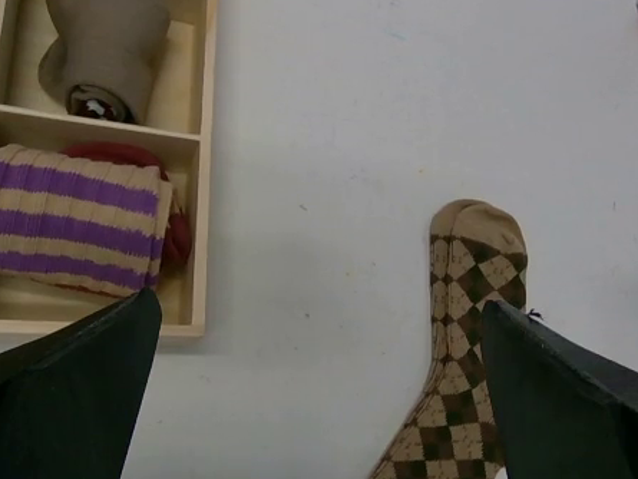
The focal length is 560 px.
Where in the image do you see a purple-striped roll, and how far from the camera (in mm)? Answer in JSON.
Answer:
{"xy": [72, 220], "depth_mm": 275}

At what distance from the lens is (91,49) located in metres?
0.30

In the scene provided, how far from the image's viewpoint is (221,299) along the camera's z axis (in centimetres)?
35.6

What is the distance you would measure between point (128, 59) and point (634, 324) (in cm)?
46.2

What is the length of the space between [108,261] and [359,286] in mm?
175

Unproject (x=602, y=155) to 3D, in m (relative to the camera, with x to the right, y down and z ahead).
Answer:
(0.275, -0.081, 0.531)

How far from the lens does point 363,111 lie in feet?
1.43

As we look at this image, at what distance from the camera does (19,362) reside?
9.6 centimetres

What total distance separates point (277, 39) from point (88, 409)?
36.1 centimetres

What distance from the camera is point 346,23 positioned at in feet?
1.48

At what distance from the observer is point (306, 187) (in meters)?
0.40

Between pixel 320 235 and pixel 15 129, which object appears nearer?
pixel 15 129

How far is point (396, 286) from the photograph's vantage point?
40.6 centimetres

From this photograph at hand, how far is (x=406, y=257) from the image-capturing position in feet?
1.36

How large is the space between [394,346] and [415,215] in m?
0.10

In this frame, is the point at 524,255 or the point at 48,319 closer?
the point at 48,319

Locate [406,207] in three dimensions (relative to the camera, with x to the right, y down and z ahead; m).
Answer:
(0.067, -0.025, 0.427)
